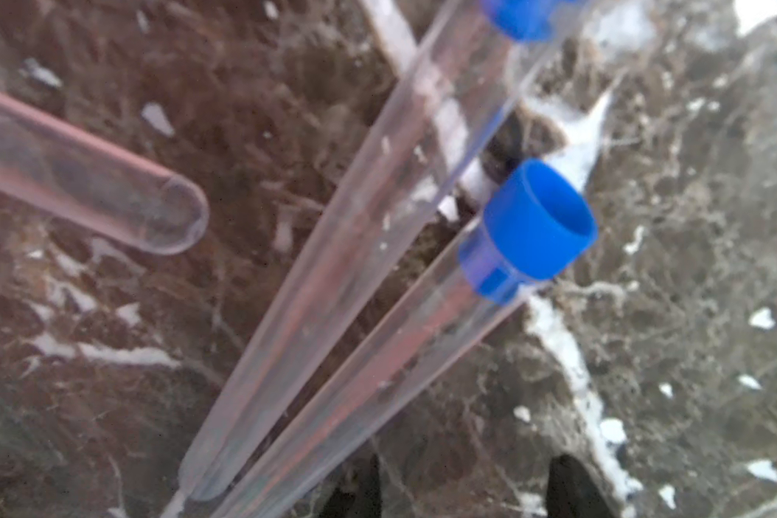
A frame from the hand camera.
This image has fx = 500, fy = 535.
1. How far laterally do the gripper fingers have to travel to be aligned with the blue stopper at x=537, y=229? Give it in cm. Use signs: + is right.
1.2
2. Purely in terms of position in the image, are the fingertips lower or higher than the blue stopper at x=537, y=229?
lower
